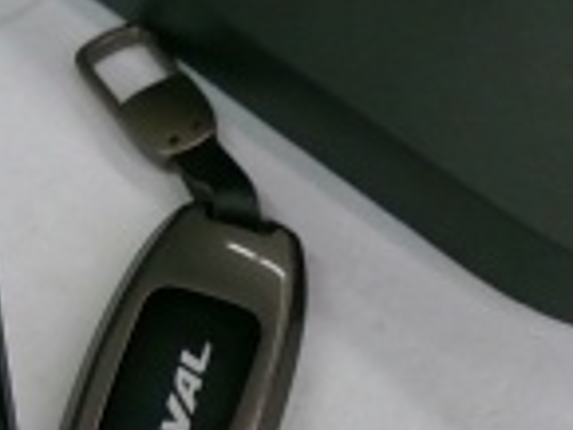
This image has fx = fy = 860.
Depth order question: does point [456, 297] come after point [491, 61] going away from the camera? no
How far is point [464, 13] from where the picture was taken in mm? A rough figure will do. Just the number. 239
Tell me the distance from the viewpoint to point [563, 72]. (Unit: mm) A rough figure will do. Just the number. 233
